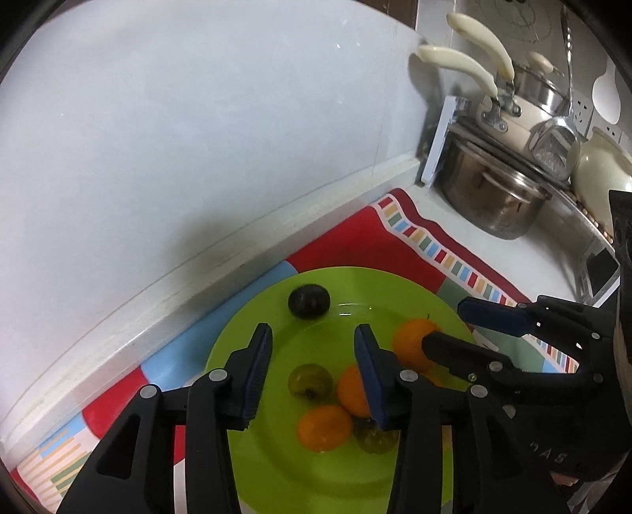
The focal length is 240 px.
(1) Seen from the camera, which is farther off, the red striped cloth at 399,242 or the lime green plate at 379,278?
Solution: The red striped cloth is deeper.
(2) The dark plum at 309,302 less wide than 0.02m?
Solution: no
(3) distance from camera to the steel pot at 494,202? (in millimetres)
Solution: The camera is 264mm from the steel pot at 494,202.
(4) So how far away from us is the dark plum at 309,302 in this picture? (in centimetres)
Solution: It's about 18.3cm away.
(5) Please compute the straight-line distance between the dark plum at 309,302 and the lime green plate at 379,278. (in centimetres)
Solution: Looks like 6.9cm.
